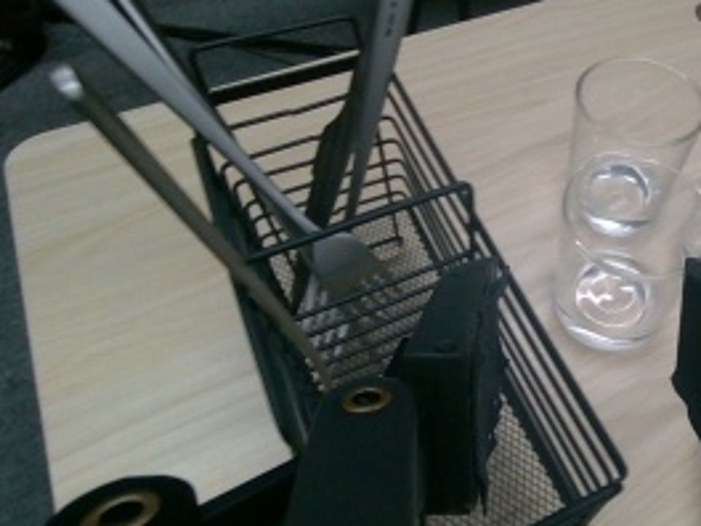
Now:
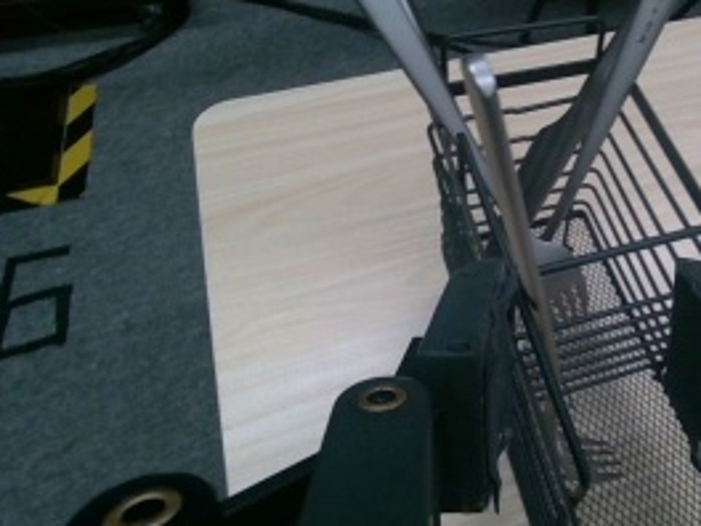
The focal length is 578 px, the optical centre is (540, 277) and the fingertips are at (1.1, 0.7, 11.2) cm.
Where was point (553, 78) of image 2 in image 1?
[318, 77]
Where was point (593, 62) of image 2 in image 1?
[355, 58]
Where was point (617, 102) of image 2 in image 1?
[380, 95]
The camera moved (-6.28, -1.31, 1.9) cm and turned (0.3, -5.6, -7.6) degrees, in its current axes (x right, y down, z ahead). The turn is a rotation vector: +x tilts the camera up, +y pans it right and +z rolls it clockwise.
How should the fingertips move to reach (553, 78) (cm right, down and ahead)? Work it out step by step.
Match in image 1: (318, 77)
Lens distortion: small
Corrected for the turn = (318, 77) rotated by (-0.3, 5.6, 7.6) degrees = (408, 63)
Shift in x = 408 − 553 = -145 px
Pixels from centre = 408 − 540 = -132 px
Depth = (focal length × move right − pixels from centre × move ahead) ÷ shift = (578 × (-6.28) − (-132) × 1.9) ÷ (-145) = (-3629.84 − (-250.8)) ÷ (-145) = -3379.04 ÷ (-145) = 23.3 cm
Right of the camera = (x − centre x) × depth ÷ focal length = (553 − 540) × 23.3 ÷ 578 = 0.5 cm
Down from the camera = (y − centre y) × depth ÷ focal length = (78 − 277) × 23.3 ÷ 578 = -8.0 cm
Offset = (right, down, depth) − fingertips = (0.5, -8.0, 23.3) − (1.1, 0.7, 11.2) = (-0.6, -8.7, 12.1) cm
Would closing now pinch that exact spot? no
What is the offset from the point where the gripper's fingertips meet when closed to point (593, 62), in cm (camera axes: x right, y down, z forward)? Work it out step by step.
Match in image 1: (355, 58)
Lens distortion: small
Corrected for the turn = (355, 58) rotated by (-0.3, 5.6, 7.6) degrees = (445, 48)
Shift in x = 445 − 593 = -148 px
Pixels from centre = 445 − 540 = -95 px
Depth = (focal length × move right − pixels from centre × move ahead) ÷ shift = (578 × (-6.28) − (-95) × 1.9) ÷ (-148) = (-3629.84 − (-180.5)) ÷ (-148) = -3449.34 ÷ (-148) = 23.3 cm
Right of the camera = (x − centre x) × depth ÷ focal length = (593 − 540) × 23.3 ÷ 578 = 2.1 cm
Down from the camera = (y − centre y) × depth ÷ focal length = (62 − 277) × 23.3 ÷ 578 = -8.7 cm
Offset = (right, down, depth) − fingertips = (2.1, -8.7, 23.3) − (1.1, 0.7, 11.2) = (1.0, -9.4, 12.1) cm
Would closing now pinch that exact spot? no
